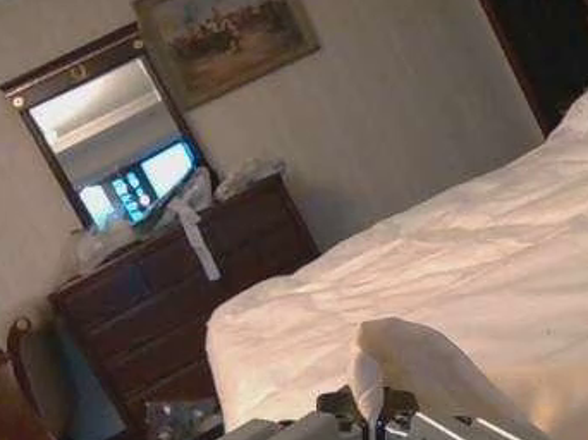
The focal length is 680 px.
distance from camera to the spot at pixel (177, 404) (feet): 10.0
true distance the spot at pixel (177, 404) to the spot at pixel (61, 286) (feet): 2.5
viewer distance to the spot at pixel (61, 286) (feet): 10.3
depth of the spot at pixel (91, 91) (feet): 11.4
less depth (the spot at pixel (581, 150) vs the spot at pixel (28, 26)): spot at pixel (581, 150)
